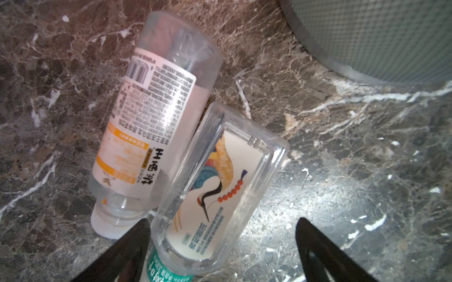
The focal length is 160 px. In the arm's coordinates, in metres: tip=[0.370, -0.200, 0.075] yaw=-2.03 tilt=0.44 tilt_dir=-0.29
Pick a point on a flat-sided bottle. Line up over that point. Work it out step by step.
Flat-sided bottle: pixel (220, 186)
Spot straight below the gripper: (220, 225)
Error right in the picture ≈ 0.001 m
Error up in the picture ≈ 0.024 m
Picture right, in the arm's axes = (cos(yaw), sin(yaw)) = (cos(-2.03), sin(-2.03)) = (-0.443, -0.896)
Picture up, in the arm's axes = (-sin(yaw), cos(yaw)) = (0.896, -0.443)
Move = error right * picture right + error up * picture up = 0.001 * (-0.443, -0.896) + 0.024 * (0.896, -0.443) = (0.021, -0.012) m
Target = tip + move = (0.370, -0.200) + (0.021, -0.012) = (0.391, -0.212) m
Distance to move = sqrt(0.021^2 + (-0.012)^2) = 0.024 m
Lined up to begin with (within 0.02 m)? 0.024 >= 0.02, so no
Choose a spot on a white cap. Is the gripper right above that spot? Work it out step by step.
White cap: pixel (105, 227)
Spot straight below the gripper: (220, 225)
Error right in the picture ≈ -0.083 m
Error up in the picture ≈ -0.011 m
Picture right, in the arm's axes = (cos(yaw), sin(yaw)) = (cos(-2.03), sin(-2.03)) = (-0.443, -0.896)
Picture up, in the arm's axes = (-sin(yaw), cos(yaw)) = (0.896, -0.443)
Move = error right * picture right + error up * picture up = -0.083 * (-0.443, -0.896) + (-0.011) * (0.896, -0.443) = (0.027, 0.079) m
Target = tip + move = (0.370, -0.200) + (0.027, 0.079) = (0.397, -0.121) m
Distance to move = sqrt(0.027^2 + 0.079^2) = 0.083 m
Lined up (within 0.02 m)? 0.083 >= 0.02, so no
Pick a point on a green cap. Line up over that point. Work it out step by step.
Green cap: pixel (166, 270)
Spot straight below the gripper: (220, 225)
Error right in the picture ≈ -0.039 m
Error up in the picture ≈ -0.039 m
Picture right, in the arm's axes = (cos(yaw), sin(yaw)) = (cos(-2.03), sin(-2.03)) = (-0.443, -0.896)
Picture up, in the arm's axes = (-sin(yaw), cos(yaw)) = (0.896, -0.443)
Move = error right * picture right + error up * picture up = -0.039 * (-0.443, -0.896) + (-0.039) * (0.896, -0.443) = (-0.018, 0.052) m
Target = tip + move = (0.370, -0.200) + (-0.018, 0.052) = (0.352, -0.148) m
Distance to move = sqrt((-0.018)^2 + 0.052^2) = 0.055 m
Lined up to begin with (within 0.02 m)? 0.055 >= 0.02, so no
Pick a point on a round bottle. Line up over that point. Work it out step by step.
Round bottle: pixel (151, 116)
Spot straight below the gripper: (220, 225)
Error right in the picture ≈ -0.042 m
Error up in the picture ≈ 0.062 m
Picture right, in the arm's axes = (cos(yaw), sin(yaw)) = (cos(-2.03), sin(-2.03)) = (-0.443, -0.896)
Picture up, in the arm's axes = (-sin(yaw), cos(yaw)) = (0.896, -0.443)
Move = error right * picture right + error up * picture up = -0.042 * (-0.443, -0.896) + 0.062 * (0.896, -0.443) = (0.074, 0.010) m
Target = tip + move = (0.370, -0.200) + (0.074, 0.010) = (0.444, -0.190) m
Distance to move = sqrt(0.074^2 + 0.010^2) = 0.075 m
Lined up to begin with (within 0.02 m)? 0.075 >= 0.02, so no
